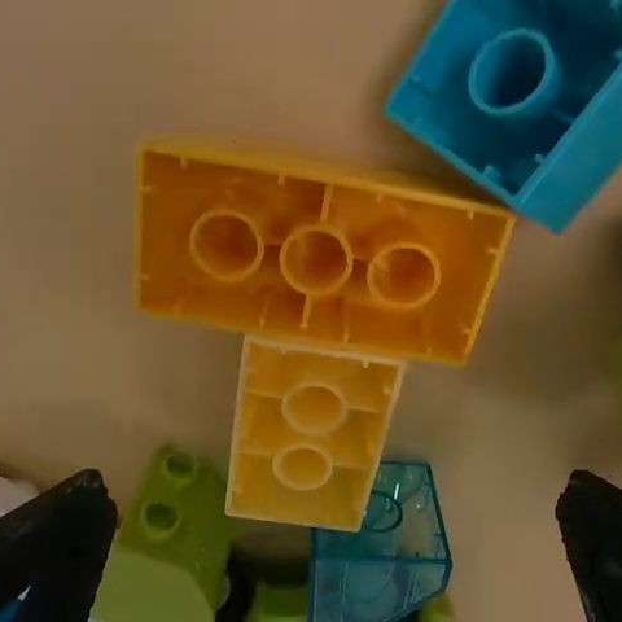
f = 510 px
[request] In the tool frame, what's the up-or-down component of the offset to the upturned orange block at x=201, y=294 from the tool axis?
Options: up by 33mm | down by 33mm
[reply] up by 33mm
[request] Sideways, where's the upturned orange block at x=201, y=294 compared to the fingertips?
Options: right by 26mm | left by 26mm
[reply] left by 26mm
[request] How far should I advance the hand so its fingertips are level with the upturned orange block at x=201, y=294?
Options: 4mm | 10mm | 44mm | 21mm
[reply] 21mm
